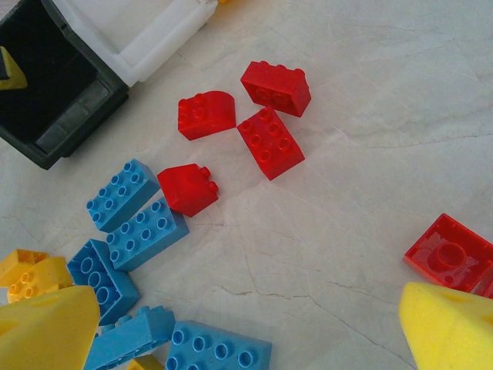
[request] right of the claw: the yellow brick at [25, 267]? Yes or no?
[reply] No
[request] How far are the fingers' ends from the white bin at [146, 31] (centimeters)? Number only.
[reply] 28.0
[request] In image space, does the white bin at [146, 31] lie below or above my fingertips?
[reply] Above
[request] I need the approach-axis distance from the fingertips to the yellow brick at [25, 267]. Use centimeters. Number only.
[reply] 14.2
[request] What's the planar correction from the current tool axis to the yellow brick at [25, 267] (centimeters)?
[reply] left by 19.9 and down by 11.4
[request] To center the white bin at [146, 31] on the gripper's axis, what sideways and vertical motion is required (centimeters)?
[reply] left by 9.4 and up by 7.8
